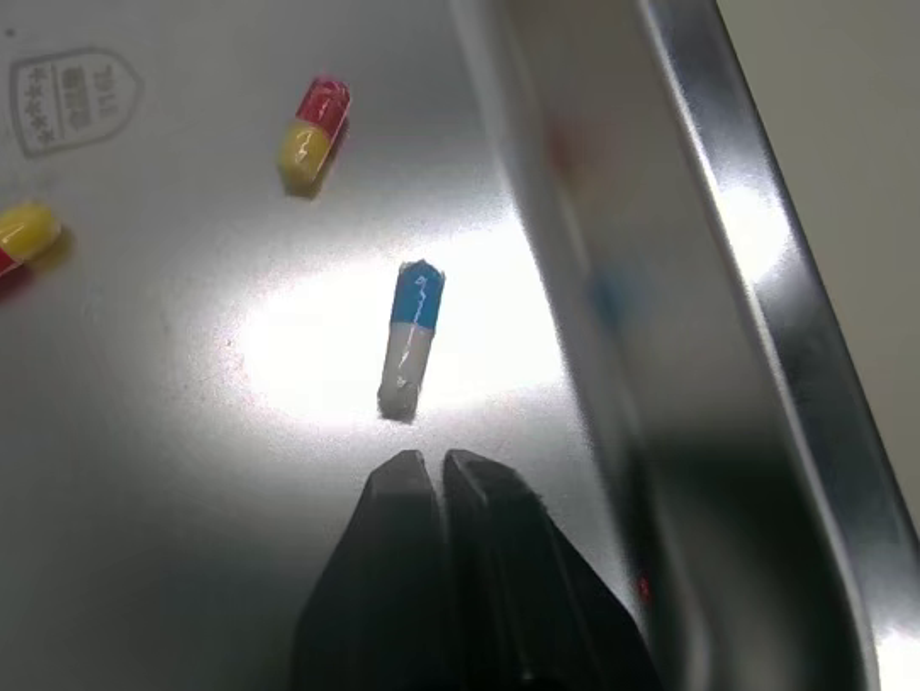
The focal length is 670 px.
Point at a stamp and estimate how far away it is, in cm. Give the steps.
Location: (73, 97)
Endpoints: (10, 112), (142, 86)
Span in pixels = √((142 - 10)² + (112 - 86)²) = 135 px
True span ≈ 2.5 cm
Distance = focal length × true span / span in pixels = 670 × 2.5 / 135 = 12.4 cm
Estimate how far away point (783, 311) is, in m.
0.081
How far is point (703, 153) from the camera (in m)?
0.086
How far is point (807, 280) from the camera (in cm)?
8.2
